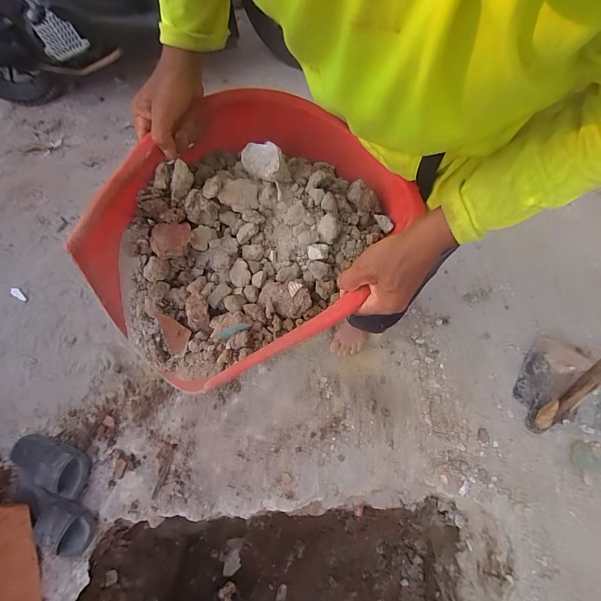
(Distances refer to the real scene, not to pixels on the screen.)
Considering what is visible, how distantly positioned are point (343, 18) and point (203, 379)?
38.0 cm

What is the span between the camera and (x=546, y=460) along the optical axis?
3.037 feet

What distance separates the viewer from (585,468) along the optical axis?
0.902 meters

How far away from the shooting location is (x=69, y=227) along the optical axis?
125.1 cm

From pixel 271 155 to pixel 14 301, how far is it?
1.203 metres

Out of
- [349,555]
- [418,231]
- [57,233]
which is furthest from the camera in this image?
[349,555]

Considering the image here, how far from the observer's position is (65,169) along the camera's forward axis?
1329mm

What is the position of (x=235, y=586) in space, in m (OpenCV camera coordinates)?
(-0.247, 1.089, 1.297)

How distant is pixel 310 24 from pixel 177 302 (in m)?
0.334

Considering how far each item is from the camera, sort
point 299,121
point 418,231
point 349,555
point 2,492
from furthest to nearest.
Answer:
1. point 349,555
2. point 2,492
3. point 299,121
4. point 418,231

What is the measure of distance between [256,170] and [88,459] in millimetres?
988

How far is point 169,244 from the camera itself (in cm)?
42.4

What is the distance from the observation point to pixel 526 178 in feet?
0.960

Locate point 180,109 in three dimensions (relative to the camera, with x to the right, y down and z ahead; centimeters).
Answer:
(-14.7, -23.4, 41.8)

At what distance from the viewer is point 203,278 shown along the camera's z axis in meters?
0.462

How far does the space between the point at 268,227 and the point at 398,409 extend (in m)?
0.778

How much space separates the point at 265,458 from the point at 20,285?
3.410 ft

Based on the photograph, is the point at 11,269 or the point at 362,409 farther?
the point at 11,269

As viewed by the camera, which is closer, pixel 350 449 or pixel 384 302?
pixel 384 302

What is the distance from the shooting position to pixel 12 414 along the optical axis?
1.043 meters

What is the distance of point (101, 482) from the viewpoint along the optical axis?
941 mm

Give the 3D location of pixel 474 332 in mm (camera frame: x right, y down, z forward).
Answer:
(552, 101, 1080)

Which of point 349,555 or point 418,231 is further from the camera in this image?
point 349,555
